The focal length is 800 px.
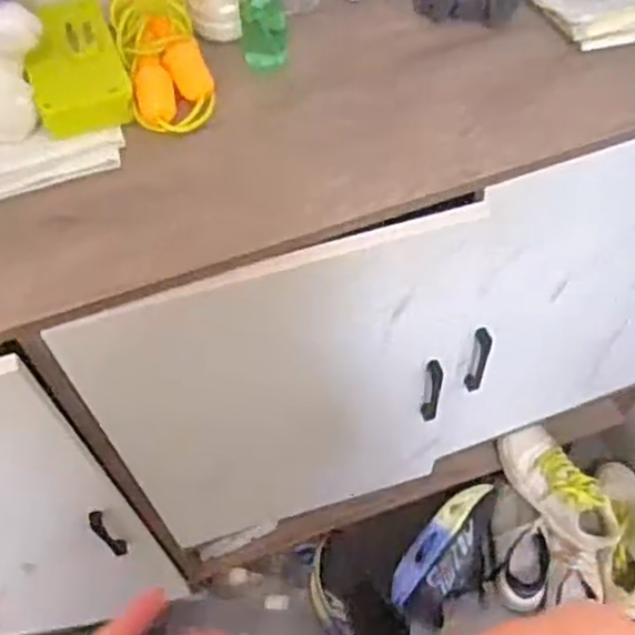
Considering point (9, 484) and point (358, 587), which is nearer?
point (9, 484)

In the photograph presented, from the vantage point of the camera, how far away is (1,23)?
65.0 centimetres

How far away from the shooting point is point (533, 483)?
4.230 ft

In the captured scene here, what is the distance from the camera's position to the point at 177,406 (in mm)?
983

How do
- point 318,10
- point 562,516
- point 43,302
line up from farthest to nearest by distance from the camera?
point 562,516 > point 318,10 > point 43,302

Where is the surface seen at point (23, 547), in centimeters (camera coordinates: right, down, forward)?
(-36.9, 29.0, 98.4)

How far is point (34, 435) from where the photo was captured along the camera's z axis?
0.95 m

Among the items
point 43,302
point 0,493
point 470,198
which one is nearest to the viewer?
point 43,302

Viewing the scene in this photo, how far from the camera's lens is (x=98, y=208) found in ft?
2.20

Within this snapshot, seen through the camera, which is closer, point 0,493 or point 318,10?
point 318,10

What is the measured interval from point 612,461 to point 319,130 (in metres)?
0.96

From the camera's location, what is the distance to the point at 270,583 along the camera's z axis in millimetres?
1335

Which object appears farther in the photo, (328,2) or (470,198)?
(328,2)

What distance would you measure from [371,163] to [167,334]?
0.36m

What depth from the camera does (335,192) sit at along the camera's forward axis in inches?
26.92

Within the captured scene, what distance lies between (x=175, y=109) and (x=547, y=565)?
0.97m

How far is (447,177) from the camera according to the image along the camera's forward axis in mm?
685

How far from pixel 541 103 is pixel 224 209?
0.29m

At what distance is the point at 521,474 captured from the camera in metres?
1.30

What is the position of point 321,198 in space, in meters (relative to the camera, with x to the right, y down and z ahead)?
(0.004, -0.098, 0.682)

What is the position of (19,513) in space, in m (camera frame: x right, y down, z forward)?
(-0.370, 0.244, 0.975)

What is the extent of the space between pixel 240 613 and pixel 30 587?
1.540 ft

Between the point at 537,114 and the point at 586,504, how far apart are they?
2.455 feet
